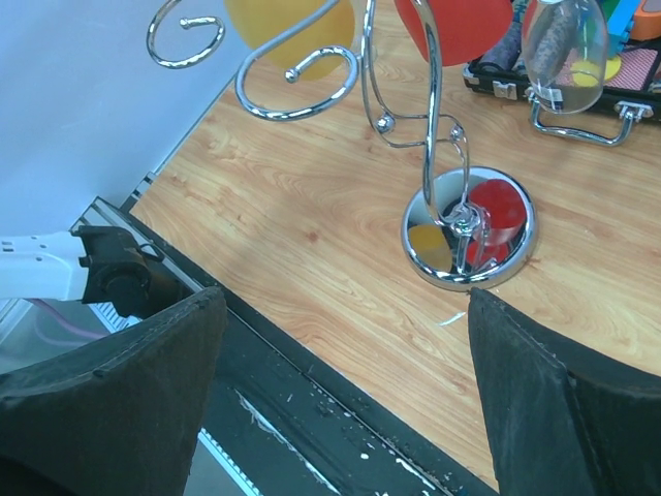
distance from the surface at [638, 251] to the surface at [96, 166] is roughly 808 mm
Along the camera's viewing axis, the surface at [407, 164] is 555 mm out.
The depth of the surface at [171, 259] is 661 mm.
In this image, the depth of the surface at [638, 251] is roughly 399 mm.
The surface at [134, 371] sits 95 mm from the camera.
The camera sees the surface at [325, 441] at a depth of 453 mm.
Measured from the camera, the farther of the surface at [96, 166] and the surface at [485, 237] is the surface at [96, 166].
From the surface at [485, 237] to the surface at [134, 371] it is 410 mm.
